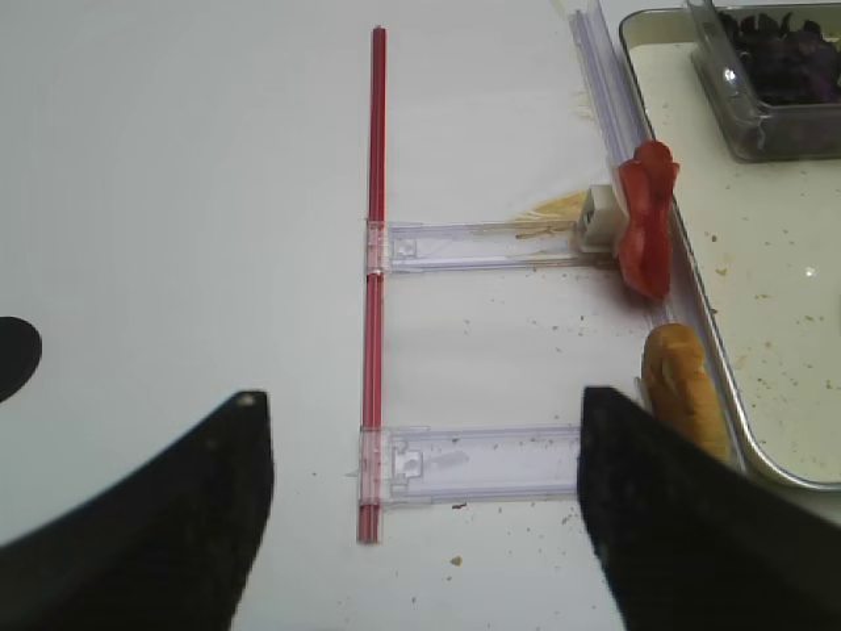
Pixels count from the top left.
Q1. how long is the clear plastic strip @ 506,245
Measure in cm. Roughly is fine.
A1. 13cm.

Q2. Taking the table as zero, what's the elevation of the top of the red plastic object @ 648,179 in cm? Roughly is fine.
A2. 7cm.

